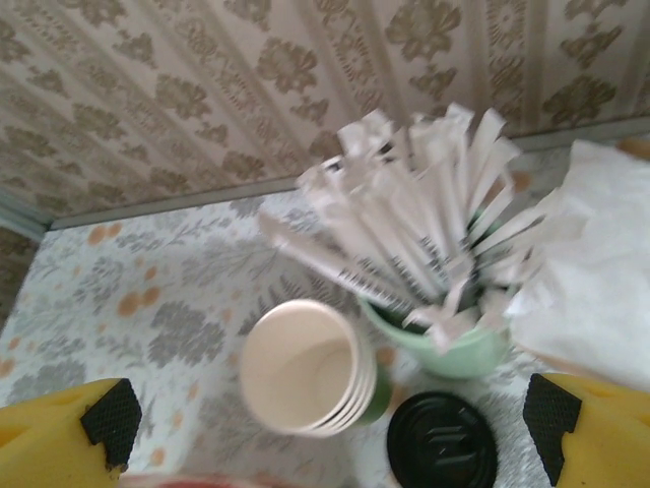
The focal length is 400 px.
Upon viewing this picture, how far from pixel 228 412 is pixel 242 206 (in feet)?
0.91

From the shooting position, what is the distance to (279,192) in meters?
0.56

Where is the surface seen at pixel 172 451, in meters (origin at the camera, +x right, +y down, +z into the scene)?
(-0.178, 0.237, 0.447)

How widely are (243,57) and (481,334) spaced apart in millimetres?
352

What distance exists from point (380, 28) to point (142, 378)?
1.620 ft

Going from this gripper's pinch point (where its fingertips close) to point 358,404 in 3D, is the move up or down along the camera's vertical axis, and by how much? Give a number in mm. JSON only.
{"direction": "down", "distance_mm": 75}

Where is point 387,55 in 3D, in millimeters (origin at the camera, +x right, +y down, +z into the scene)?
(59, -188, 394)

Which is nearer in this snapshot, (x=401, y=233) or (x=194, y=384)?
(x=401, y=233)

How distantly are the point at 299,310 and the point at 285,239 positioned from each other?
0.10 meters

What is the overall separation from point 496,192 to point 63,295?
0.68 meters

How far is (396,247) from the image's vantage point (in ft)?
0.82

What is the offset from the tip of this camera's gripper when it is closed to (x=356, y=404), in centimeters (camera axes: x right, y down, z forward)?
(1.9, 7.4, 17.8)

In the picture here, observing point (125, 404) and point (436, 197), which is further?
point (436, 197)

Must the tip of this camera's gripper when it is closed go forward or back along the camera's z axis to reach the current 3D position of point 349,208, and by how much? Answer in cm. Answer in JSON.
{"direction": "forward", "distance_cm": 13.1}

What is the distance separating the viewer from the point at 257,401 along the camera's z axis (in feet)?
0.90

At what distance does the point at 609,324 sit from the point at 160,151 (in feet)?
1.85

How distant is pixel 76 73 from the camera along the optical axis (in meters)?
0.45

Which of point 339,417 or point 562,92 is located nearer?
point 339,417

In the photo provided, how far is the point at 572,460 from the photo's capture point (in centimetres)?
7.9

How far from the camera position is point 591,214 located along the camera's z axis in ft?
1.12

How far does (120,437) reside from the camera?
8.7 centimetres

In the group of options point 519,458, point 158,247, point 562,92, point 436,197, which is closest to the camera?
point 436,197

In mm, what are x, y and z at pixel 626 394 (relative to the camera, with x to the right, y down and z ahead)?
(58, 29, 76)

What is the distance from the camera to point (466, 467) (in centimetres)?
32.0

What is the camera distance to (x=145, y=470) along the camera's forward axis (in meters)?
0.45

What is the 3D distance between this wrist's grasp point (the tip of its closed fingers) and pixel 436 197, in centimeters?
16.8

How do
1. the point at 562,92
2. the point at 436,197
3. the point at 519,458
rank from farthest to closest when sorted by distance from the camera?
the point at 562,92 > the point at 519,458 > the point at 436,197
